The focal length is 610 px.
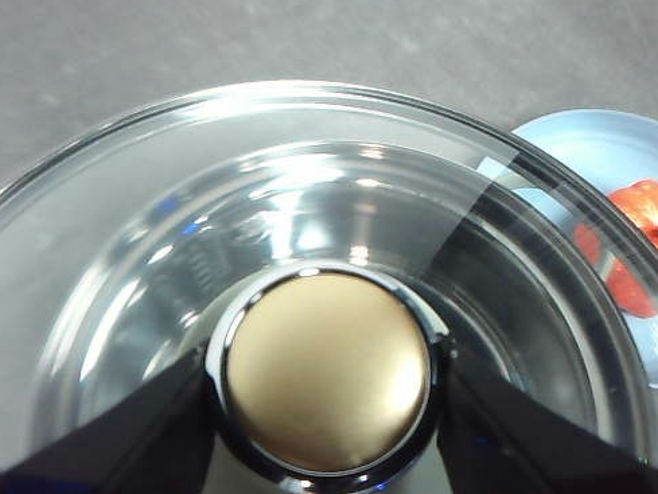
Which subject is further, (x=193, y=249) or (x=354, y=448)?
(x=193, y=249)

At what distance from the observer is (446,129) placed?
0.610ft

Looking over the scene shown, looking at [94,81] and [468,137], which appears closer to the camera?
[468,137]

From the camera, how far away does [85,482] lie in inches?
2.95

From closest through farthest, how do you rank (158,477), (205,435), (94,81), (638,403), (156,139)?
(158,477) < (205,435) < (638,403) < (156,139) < (94,81)

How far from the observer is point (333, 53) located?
1.660ft

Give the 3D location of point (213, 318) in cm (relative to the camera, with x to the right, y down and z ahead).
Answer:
(-2.7, 1.7, 14.2)

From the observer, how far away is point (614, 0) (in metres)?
0.54

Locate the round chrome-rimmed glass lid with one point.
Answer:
(128,218)

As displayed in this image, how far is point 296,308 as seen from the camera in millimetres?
110

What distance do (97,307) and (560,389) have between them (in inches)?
5.32

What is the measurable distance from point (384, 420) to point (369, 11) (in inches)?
19.22

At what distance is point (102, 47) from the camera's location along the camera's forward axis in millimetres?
505

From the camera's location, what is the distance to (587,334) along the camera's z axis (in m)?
0.17

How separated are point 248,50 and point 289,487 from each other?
1.499ft

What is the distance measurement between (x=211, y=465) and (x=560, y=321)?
4.26 inches

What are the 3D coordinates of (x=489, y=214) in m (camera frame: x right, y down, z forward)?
(0.048, -0.010, 0.184)

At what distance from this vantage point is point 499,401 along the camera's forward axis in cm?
9.9
